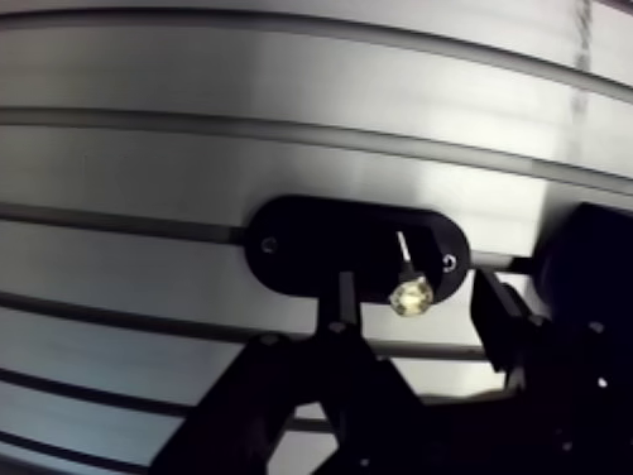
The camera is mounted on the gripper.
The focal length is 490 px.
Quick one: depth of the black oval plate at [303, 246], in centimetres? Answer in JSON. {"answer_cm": 21}
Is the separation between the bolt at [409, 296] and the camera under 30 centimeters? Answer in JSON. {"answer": true}
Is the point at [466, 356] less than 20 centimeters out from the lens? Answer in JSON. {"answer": false}
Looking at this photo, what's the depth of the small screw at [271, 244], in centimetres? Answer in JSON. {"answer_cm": 21}
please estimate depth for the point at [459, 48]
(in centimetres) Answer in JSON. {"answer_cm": 21}
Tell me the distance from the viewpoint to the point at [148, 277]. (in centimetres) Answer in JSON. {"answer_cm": 23}
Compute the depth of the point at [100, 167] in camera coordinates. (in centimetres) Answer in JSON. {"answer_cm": 21}
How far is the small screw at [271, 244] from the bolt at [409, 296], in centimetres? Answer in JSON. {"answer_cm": 7}
